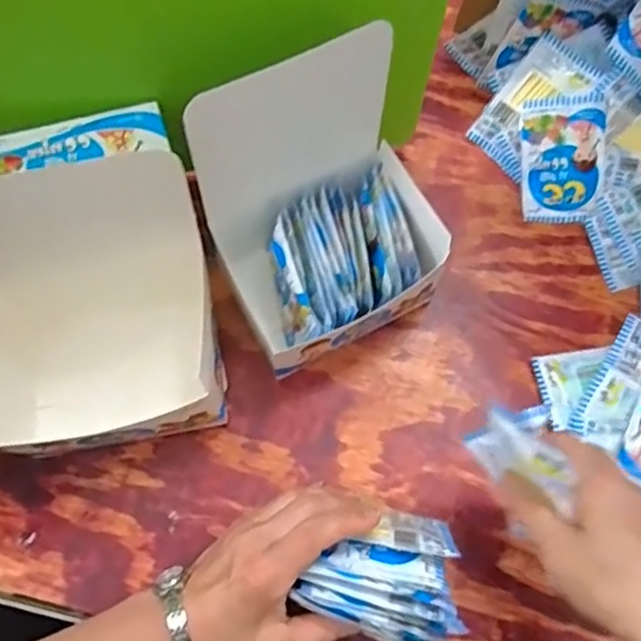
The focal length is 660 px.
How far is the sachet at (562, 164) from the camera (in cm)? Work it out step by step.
Edges: (562, 95), (562, 222)
Actual span ≈ 10.7 cm
Span in the image = 222 - 95 = 127 px
Distance from the camera = focal length · actual span / span in the image = 660 · 10.7 / 127 = 55.6 cm
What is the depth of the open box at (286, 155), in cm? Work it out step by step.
Edges: (272, 65), (380, 327)
Actual span ≈ 19.3 cm
Span in the image = √((380 - 272)² + (327 - 65)²) = 283 px
Distance from the camera = focal length · actual span / span in the image = 660 · 19.3 / 283 = 45.0 cm
